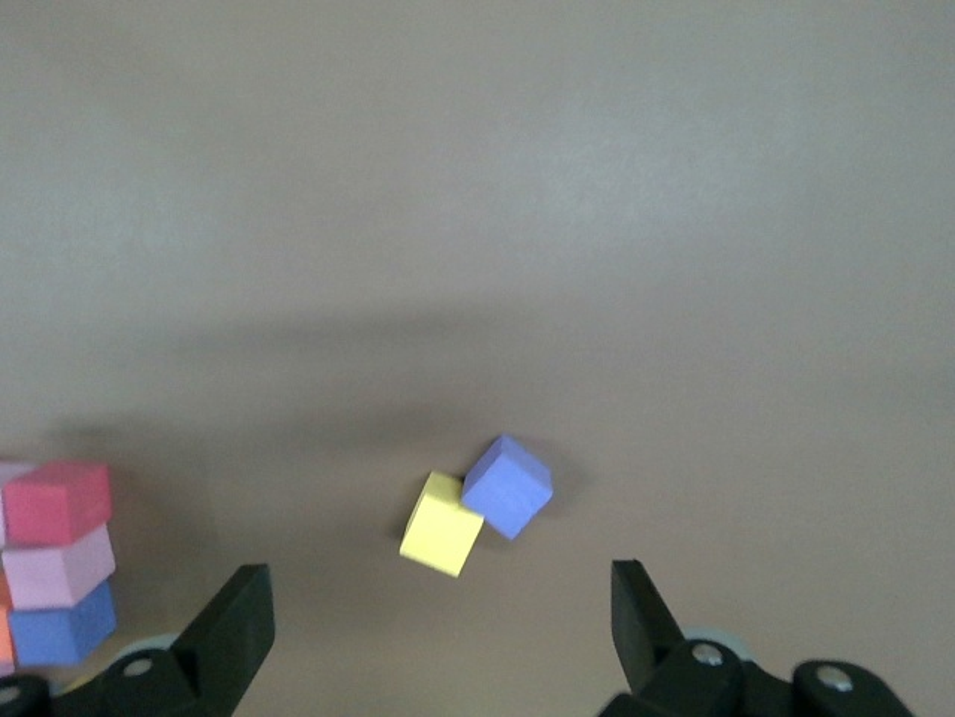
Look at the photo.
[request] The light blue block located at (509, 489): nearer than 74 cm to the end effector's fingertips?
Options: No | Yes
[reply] Yes
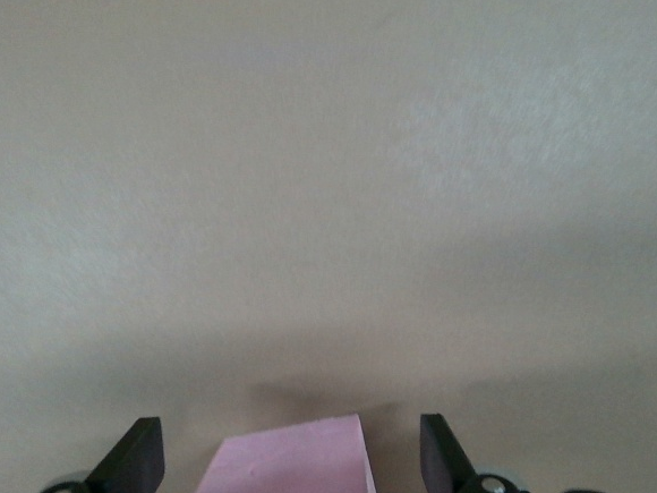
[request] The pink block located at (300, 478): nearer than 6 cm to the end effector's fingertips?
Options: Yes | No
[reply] Yes
